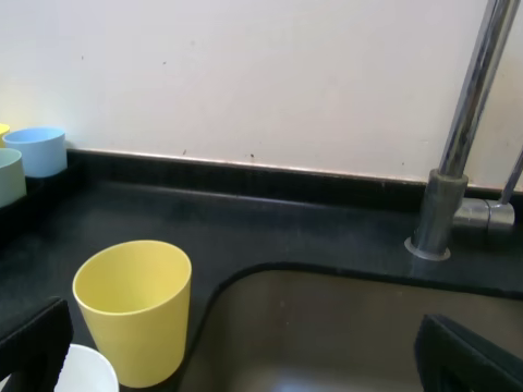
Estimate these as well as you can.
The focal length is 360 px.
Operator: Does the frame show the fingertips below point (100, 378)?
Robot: no
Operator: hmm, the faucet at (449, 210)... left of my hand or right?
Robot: right
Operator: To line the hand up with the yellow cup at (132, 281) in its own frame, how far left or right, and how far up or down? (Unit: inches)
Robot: left 3.5 in, then down 4.4 in
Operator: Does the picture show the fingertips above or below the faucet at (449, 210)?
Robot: below
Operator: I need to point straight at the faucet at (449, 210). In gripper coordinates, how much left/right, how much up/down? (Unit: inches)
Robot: right 8.4 in, then down 4.5 in
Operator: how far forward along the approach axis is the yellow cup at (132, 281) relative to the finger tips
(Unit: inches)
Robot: 5.4 in
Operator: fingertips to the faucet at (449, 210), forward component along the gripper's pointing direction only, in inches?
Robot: 10.1 in
